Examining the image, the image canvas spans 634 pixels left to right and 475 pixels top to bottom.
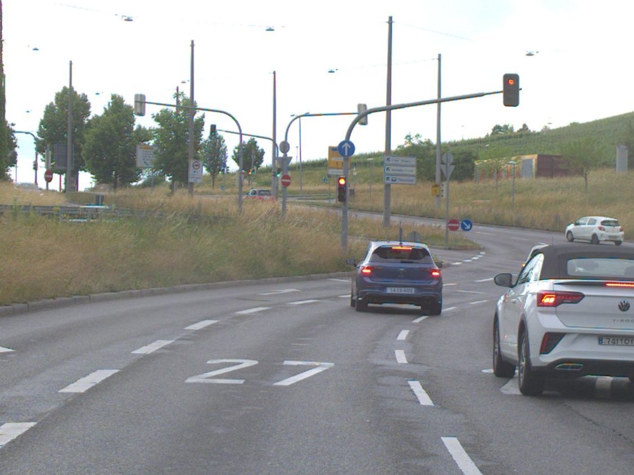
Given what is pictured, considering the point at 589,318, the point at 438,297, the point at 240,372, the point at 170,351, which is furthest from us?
the point at 438,297

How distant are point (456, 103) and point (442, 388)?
43.7m

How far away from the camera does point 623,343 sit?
18291 millimetres

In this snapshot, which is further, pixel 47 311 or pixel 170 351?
pixel 47 311

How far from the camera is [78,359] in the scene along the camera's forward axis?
22.9 meters

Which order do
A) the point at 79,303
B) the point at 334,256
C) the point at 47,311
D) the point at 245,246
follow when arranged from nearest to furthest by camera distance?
1. the point at 47,311
2. the point at 79,303
3. the point at 245,246
4. the point at 334,256

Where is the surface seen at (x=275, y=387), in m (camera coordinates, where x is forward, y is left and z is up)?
(19.42, 0.42, -1.50)

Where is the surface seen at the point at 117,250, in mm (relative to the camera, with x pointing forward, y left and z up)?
(42962, 4431, -285)

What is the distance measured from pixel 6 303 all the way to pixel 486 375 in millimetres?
11576

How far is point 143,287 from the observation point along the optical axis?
139ft

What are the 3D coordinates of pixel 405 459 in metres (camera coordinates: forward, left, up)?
(13.28, -0.60, -1.52)

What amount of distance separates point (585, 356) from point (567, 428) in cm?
191

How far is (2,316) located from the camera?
3031 centimetres

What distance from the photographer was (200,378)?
813 inches

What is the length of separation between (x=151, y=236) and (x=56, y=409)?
31.6 metres

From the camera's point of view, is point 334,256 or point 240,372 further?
point 334,256

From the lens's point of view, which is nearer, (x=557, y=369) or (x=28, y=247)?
(x=557, y=369)

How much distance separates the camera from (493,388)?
67.6 ft

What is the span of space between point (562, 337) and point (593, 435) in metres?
2.74

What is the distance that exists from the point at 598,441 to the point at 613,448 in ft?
1.64

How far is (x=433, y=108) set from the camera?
63781 mm

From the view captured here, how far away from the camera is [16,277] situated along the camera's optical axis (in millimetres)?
31692

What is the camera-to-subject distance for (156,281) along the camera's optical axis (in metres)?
44.1
